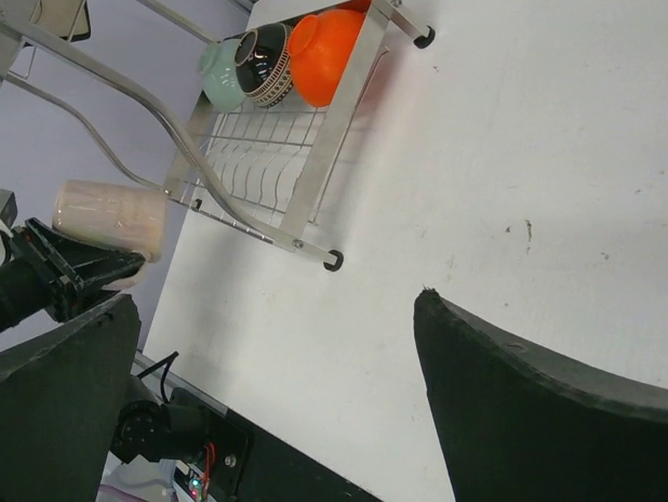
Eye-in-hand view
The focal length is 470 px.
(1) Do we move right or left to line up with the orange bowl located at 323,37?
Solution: Right.
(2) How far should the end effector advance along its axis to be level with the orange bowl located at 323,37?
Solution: About 38.6 centimetres.
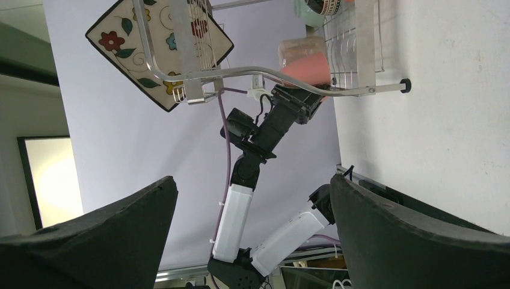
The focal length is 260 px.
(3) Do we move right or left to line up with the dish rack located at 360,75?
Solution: Right.
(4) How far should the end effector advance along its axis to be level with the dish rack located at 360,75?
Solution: About 28.1 centimetres.
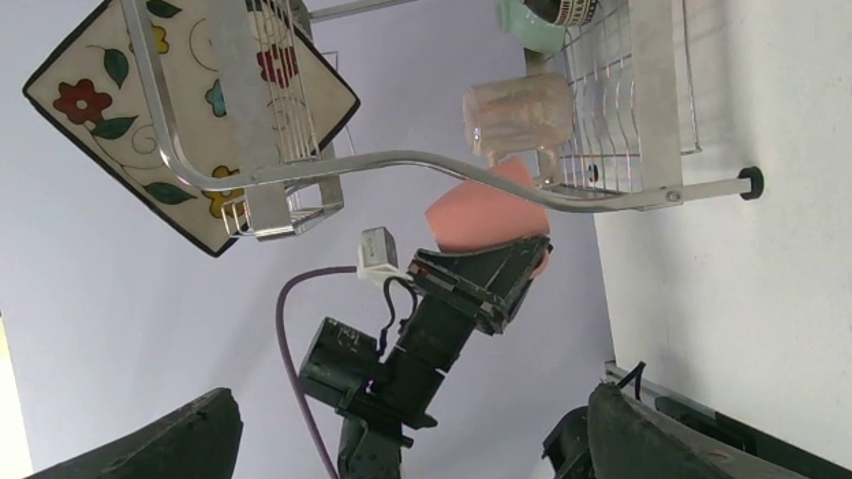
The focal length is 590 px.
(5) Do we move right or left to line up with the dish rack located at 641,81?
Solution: Right.
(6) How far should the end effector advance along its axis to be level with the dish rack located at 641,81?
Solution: About 31.1 centimetres.
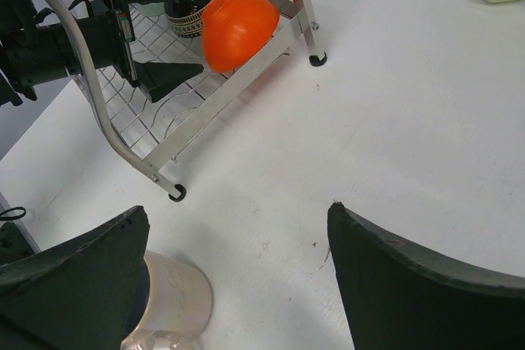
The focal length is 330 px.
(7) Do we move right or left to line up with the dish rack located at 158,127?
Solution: Left.
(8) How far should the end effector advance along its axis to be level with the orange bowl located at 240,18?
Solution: About 29.3 centimetres.
